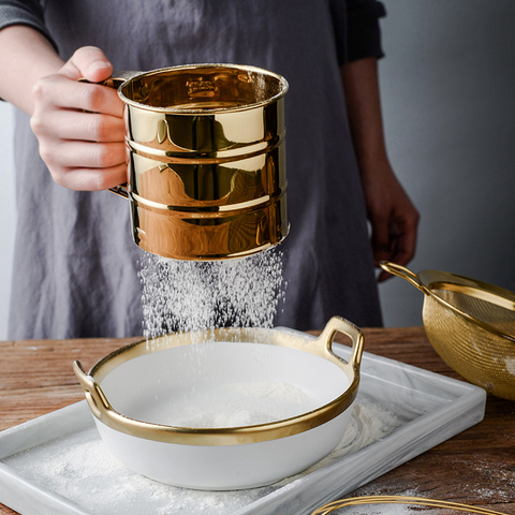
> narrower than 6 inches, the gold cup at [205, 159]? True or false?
true
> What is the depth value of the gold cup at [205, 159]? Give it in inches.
21.6 inches, roughly.
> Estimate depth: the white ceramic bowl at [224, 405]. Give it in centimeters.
I'd estimate 69.8 centimeters.
